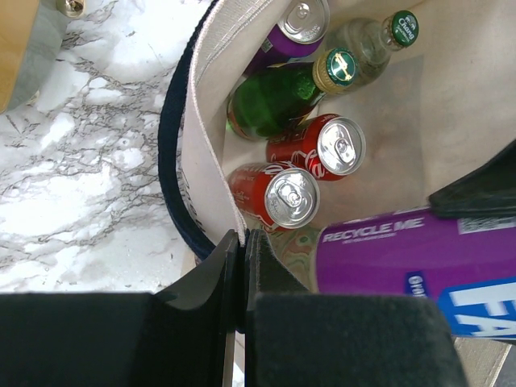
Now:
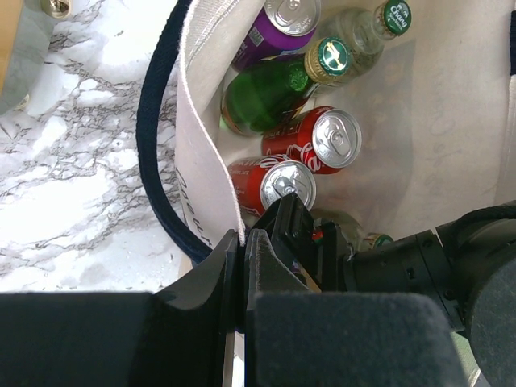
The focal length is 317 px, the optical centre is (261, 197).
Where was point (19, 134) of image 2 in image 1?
[28, 128]
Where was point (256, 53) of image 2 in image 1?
[265, 59]
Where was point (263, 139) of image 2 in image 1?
[268, 144]
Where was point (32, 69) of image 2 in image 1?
[44, 66]
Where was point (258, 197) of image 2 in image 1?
[262, 203]
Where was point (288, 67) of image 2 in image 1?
[296, 75]
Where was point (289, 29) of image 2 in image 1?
[297, 36]
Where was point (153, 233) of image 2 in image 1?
[155, 232]
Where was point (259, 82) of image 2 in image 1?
[266, 88]
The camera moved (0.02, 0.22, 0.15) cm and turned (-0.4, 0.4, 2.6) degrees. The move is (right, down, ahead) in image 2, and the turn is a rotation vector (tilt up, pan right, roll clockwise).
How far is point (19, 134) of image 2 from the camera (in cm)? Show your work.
Match in image 1: (28, 128)
Lens distortion: small
Corrected for the turn = (28, 128) rotated by (0.4, -0.4, -2.6) degrees = (21, 136)
Parallax in x = 21 - 19 = 2 px, too small to triangulate
Depth ~ 29.7 cm
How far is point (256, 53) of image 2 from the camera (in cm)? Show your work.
Match in image 1: (265, 59)
Lens distortion: small
Corrected for the turn = (265, 59) rotated by (0.4, -0.4, -2.6) degrees = (256, 56)
Parallax in y = 56 - 53 = 3 px, too small to triangulate
Depth ~ 29.6 cm
